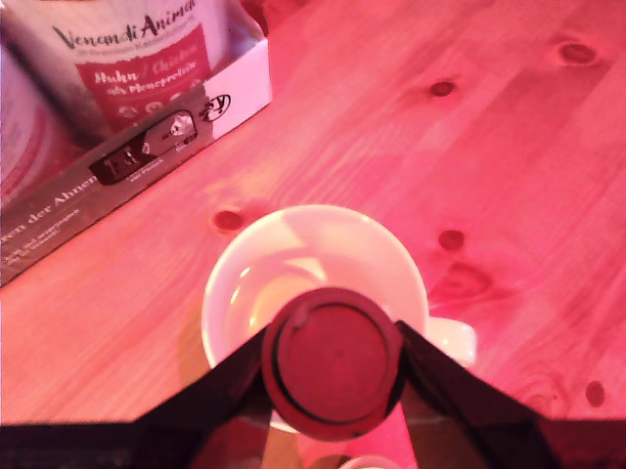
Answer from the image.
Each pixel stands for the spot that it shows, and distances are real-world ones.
the point at (x=380, y=246) / the point at (x=483, y=174) distance	13.5 centimetres
depth at the point at (x=483, y=174)	27.6 centimetres
point-to-point distance the point at (x=587, y=55)–the point at (x=420, y=131)	14.6 centimetres
farther from viewpoint the point at (x=587, y=55) vs the point at (x=85, y=64)	the point at (x=587, y=55)
closer to viewer the point at (x=380, y=246) vs the point at (x=485, y=238)	the point at (x=380, y=246)
the point at (x=420, y=131) camera distance	28.2 centimetres
